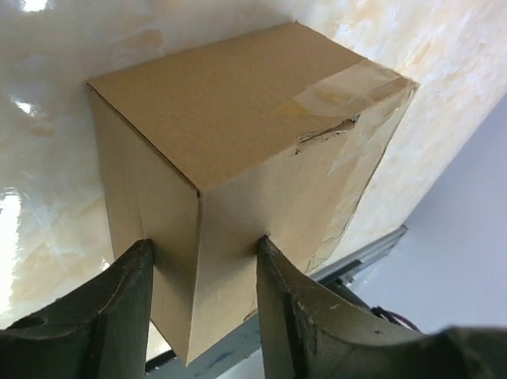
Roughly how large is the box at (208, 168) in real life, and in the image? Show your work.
Actual span ≈ 12.7 cm
Endpoints: (113, 241), (359, 55)
Span in pixels = √((359 − 113)² + (241 − 55)²) = 308 px
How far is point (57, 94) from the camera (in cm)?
12.1
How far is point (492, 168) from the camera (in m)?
0.667
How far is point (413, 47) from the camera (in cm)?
26.7
